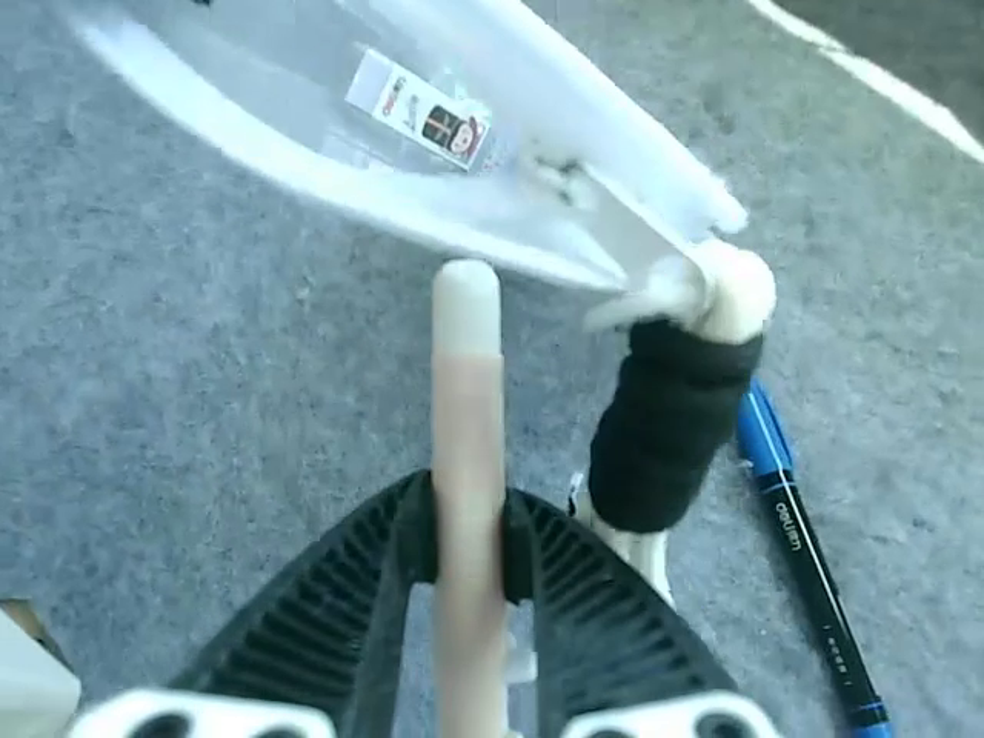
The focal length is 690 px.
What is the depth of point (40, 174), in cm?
29.9
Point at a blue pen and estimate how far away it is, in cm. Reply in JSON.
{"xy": [800, 555], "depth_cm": 20.9}
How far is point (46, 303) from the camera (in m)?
0.266
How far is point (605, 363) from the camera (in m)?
0.249
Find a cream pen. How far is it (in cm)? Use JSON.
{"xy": [465, 400], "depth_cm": 12.3}
